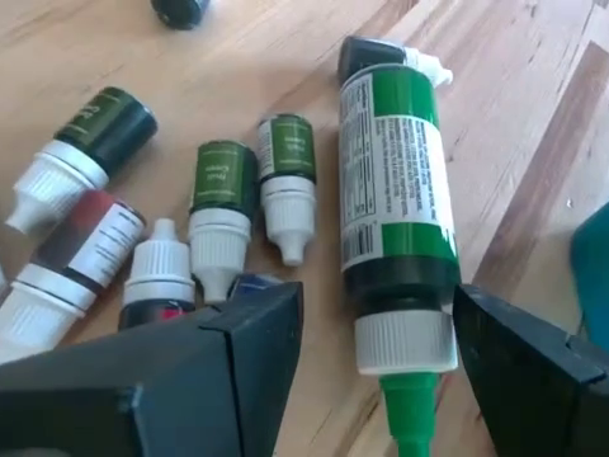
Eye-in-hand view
How far back from the lens is the large green bottle located at 397,217 in metres?
Approximately 0.111 meters.
Farther one, the surface at 291,88 or the surface at 485,410?
The more distant is the surface at 291,88.
I want the one farther from the camera, the surface at 278,89 or the surface at 182,328.
It would be the surface at 278,89.
depth of the surface at 404,359
Give it in metres.
It's roughly 0.100 meters from the lens.
please estimate depth for the surface at 163,201
Give it in metres.
About 0.132 meters.
